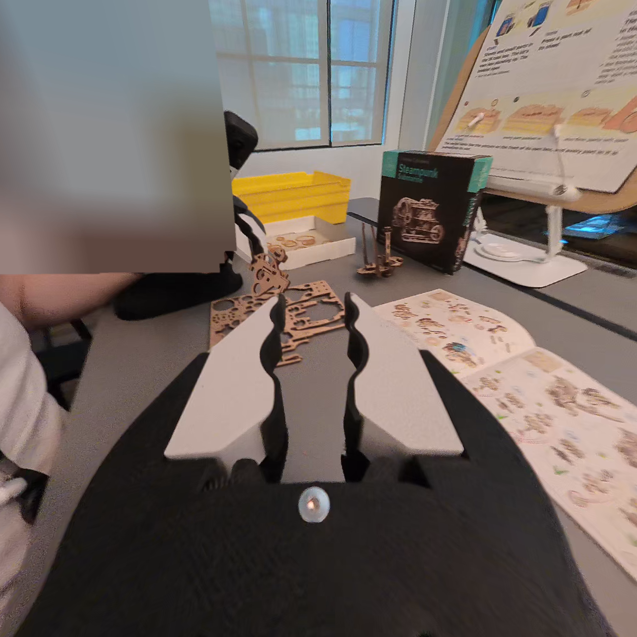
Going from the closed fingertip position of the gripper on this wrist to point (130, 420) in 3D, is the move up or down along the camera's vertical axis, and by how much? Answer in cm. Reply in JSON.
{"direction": "down", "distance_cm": 10.6}

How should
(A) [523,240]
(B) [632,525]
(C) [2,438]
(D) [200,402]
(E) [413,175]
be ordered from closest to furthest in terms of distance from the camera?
(D) [200,402]
(B) [632,525]
(C) [2,438]
(E) [413,175]
(A) [523,240]

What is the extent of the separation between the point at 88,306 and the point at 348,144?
3.485m

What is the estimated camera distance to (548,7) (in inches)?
14.16

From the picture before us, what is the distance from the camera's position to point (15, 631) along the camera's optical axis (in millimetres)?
142

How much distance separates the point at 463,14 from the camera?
2.643 meters

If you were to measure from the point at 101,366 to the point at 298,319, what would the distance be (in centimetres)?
23.3

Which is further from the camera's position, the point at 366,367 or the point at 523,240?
the point at 523,240

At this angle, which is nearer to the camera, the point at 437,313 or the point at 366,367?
the point at 366,367

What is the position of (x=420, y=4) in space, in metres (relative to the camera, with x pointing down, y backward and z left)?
(-3.083, -2.624, -1.005)

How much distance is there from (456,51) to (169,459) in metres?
4.202

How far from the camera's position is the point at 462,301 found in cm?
37.3

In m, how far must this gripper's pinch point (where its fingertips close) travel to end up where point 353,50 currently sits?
3.726

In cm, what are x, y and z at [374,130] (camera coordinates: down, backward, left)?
(-223.9, -318.9, -66.3)

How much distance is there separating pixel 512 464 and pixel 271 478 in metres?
0.183

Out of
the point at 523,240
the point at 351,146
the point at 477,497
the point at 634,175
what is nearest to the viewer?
the point at 477,497

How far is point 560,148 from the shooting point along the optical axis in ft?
1.128

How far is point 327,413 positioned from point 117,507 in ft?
0.669

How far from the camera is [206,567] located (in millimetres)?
43

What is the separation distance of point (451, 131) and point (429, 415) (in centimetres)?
58.0

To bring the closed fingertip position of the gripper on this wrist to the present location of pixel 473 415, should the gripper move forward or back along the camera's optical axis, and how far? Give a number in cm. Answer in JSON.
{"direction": "back", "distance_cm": 8.2}

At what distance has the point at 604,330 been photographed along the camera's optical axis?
1.080ft

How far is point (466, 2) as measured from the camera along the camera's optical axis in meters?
2.595

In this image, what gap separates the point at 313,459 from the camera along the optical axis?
0.212 metres

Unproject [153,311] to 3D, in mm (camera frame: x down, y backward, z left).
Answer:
(-10, -376, 232)

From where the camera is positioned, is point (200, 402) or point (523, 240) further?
point (523, 240)

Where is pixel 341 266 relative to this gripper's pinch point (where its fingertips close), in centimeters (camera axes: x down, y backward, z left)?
(-8.3, -34.3, -4.5)
